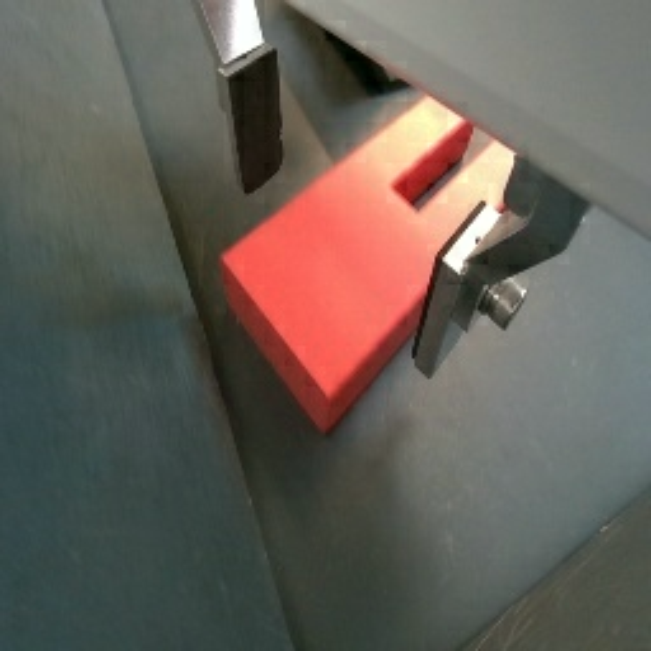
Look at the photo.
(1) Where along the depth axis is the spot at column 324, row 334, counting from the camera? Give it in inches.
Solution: 5.7 in.
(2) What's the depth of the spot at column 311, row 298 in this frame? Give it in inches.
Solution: 5.9 in.
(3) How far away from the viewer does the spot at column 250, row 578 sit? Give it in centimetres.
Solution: 11.5 cm.
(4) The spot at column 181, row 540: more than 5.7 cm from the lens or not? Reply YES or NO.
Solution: YES.
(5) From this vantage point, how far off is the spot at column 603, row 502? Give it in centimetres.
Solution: 14.7 cm.
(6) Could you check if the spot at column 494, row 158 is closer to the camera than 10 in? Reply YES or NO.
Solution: YES.
